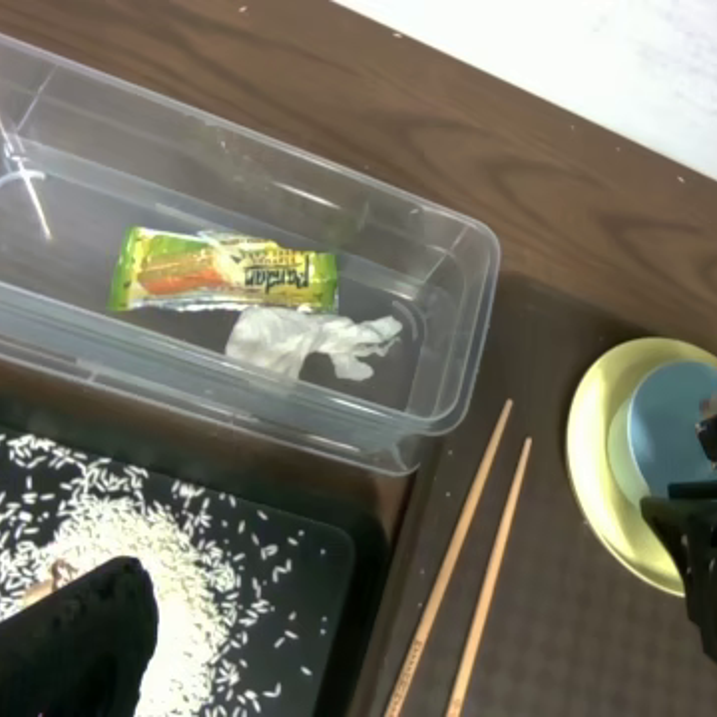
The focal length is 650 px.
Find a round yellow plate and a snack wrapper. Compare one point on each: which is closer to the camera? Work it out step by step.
Round yellow plate: pixel (612, 379), depth ≈ 46.9 cm
Snack wrapper: pixel (214, 269), depth ≈ 40.9 cm
Depths: 40.9 < 46.9
Answer: snack wrapper
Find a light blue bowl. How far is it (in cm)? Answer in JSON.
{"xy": [652, 447], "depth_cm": 41.9}
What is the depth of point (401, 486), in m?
0.410
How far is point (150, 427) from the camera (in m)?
0.378
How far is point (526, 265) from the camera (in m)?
0.505
